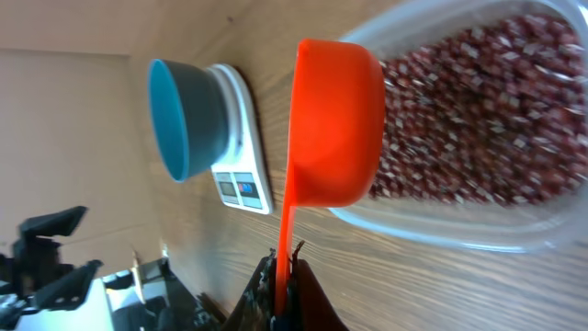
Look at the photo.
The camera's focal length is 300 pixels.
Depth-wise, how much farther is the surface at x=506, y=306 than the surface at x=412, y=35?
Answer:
1.6 inches.
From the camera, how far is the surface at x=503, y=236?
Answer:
5.6 inches.
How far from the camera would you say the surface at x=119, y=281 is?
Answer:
62.5 inches.
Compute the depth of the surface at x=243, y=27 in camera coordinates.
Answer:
15.7 inches.
